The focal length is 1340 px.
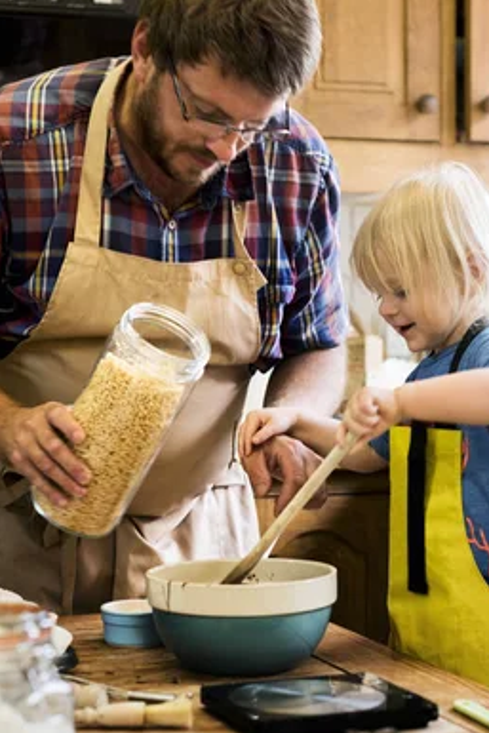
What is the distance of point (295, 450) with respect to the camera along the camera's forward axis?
1.51 meters

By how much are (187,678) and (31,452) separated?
26 cm

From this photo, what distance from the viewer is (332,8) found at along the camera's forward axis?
2885 millimetres

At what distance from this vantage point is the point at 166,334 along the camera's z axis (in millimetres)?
1546

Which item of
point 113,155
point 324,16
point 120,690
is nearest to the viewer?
point 120,690

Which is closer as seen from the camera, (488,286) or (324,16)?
(488,286)

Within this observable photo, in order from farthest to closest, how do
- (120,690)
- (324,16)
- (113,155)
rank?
1. (324,16)
2. (113,155)
3. (120,690)

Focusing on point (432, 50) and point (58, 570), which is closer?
point (58, 570)

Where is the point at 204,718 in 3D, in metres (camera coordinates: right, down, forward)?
(-0.03, 0.28, 1.04)

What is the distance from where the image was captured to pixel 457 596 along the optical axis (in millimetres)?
1471

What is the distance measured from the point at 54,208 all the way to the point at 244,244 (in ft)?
0.79

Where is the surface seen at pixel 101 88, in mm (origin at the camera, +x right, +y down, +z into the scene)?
(-169, -329, 1610)

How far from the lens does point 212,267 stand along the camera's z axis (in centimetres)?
165

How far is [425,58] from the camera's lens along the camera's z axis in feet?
9.69

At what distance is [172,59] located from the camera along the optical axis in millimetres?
1438

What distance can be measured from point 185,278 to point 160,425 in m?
0.40

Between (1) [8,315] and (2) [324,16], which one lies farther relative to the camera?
(2) [324,16]

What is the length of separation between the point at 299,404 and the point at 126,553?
0.30m

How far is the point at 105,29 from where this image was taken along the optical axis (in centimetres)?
269

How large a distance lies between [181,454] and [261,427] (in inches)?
6.9

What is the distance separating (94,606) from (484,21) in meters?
1.82

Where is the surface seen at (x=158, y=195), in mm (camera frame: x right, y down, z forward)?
(-105, -209, 1652)

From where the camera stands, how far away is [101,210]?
1.61 m
